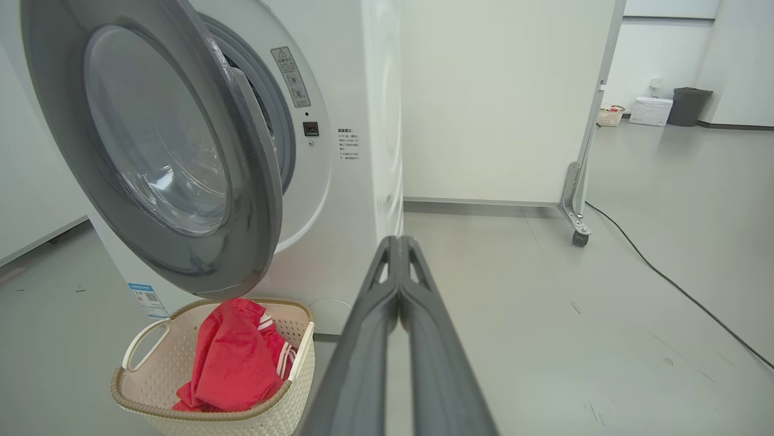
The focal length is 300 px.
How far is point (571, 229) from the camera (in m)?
1.062
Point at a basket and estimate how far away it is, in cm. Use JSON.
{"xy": [146, 383], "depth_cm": 48.0}
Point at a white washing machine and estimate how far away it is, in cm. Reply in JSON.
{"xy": [221, 102], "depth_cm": 27.0}
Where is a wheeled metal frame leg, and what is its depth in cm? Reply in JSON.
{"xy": [582, 234], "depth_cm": 94.5}
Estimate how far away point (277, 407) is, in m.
0.426
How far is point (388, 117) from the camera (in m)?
0.586
